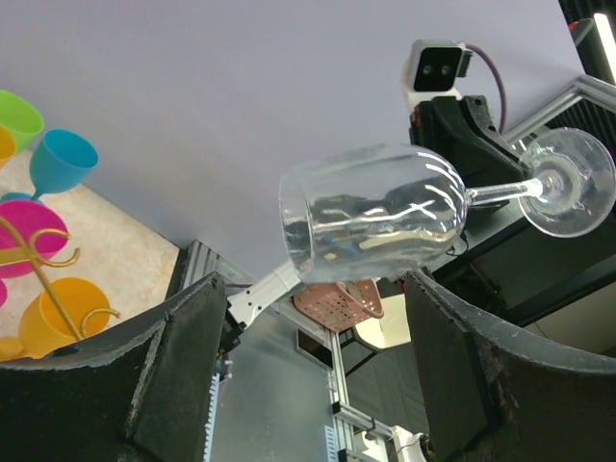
### How far from the camera would you say point [562, 359] is? [centimetres] Tell me briefly.
The camera is 6.3cm from point [562, 359].

### Give me the range from the camera to point [80, 71]. [centimetres] Tell me briefly.
Somewhere near 71.3cm.

### Is the distance from the camera to point [319, 250] greater than the distance to point [372, 401]? Return a boolean.
false

### Point [549, 446] — depth? [centimetres] Tell me briefly.
The camera is 6.1cm from point [549, 446].

### Please compare point [347, 289] and point [224, 16] and say which is nearer to the camera. Tell me briefly.
Going with point [224, 16].

### Estimate, in the real 3D scene, the distance from point [372, 401] to point [319, 250]. [centimetres] Tell me briefly.
Close to 295.5cm.

### How long would a straight line from point [549, 446] to point [224, 16] be? [centimetres] Tell me briefly.
I'd say 76.9cm.

### What is the distance between point [80, 71] and point [347, 289], measured point to point? [centimetres] Tell me briefly.
Somewhere around 87.3cm.

